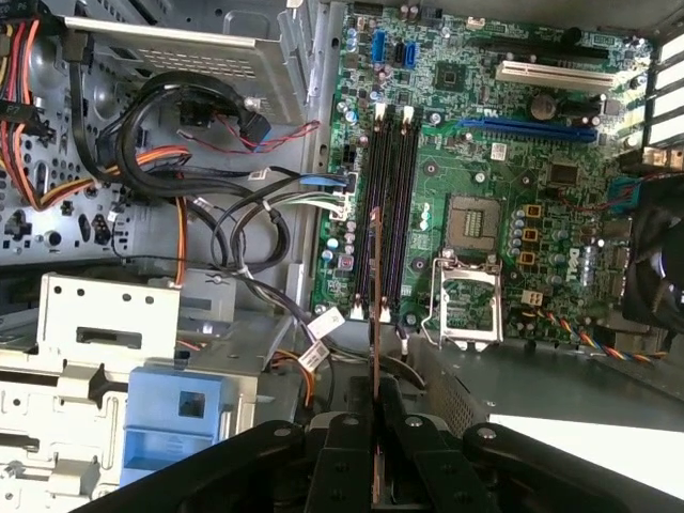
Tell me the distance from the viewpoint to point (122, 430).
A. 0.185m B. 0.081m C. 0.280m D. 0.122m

A

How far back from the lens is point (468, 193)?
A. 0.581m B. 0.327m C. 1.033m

B

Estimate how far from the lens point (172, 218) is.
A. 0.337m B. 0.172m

A

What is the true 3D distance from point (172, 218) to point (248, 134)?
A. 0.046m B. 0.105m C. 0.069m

B

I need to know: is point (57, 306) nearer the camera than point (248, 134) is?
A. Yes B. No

A

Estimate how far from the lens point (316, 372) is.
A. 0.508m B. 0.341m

B

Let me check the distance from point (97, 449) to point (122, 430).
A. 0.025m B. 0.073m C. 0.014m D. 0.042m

C

